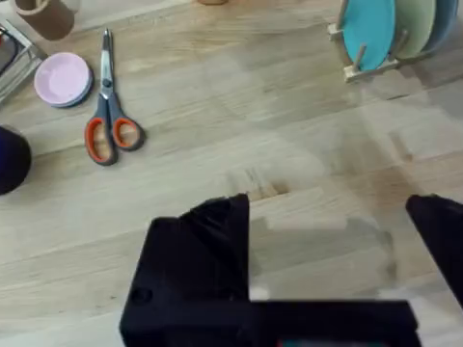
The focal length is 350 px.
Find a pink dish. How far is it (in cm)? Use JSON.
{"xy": [62, 80], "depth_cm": 50.4}
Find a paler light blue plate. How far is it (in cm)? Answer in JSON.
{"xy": [368, 29], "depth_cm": 42.7}
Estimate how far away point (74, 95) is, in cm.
49.3
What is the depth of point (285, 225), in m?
0.45
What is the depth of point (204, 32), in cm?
51.7
